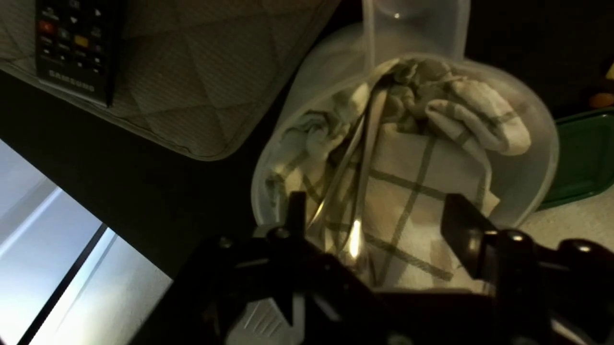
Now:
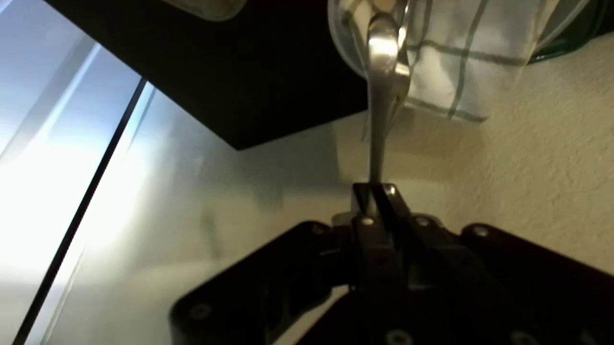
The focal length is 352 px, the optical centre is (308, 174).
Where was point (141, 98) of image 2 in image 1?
[99, 245]
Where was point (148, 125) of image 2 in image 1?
[103, 275]
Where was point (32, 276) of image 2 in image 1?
out of view
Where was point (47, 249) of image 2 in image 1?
out of view
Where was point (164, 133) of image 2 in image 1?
[121, 284]
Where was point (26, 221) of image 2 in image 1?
out of view
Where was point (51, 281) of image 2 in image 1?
out of view
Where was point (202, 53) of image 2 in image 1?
[185, 198]
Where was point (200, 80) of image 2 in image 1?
[178, 228]
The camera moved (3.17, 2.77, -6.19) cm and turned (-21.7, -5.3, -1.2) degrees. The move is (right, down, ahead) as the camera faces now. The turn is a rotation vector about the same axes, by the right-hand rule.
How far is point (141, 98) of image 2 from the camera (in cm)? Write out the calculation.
Same point in image 1: (99, 245)
Lens distortion: small
With the camera's turn undone = (99, 245) rotated by (21.7, 5.3, 1.2) degrees = (141, 106)
Parallax in y = 106 - 98 = 8 px, too small to triangulate
Depth by eye ≈ 92.3 cm
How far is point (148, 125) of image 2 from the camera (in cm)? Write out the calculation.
Same point in image 1: (103, 275)
Lens distortion: small
With the camera's turn undone = (103, 275) rotated by (21.7, 5.3, 1.2) degrees = (150, 134)
Parallax in y = 134 - 125 = 9 px, too small to triangulate
Depth by eye ≈ 81.7 cm
